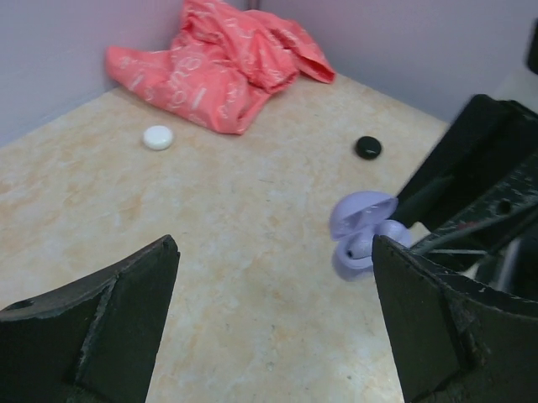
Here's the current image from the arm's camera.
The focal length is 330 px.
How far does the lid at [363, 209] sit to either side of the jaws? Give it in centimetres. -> Right: 5 cm
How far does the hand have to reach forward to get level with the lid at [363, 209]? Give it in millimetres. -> 30 mm
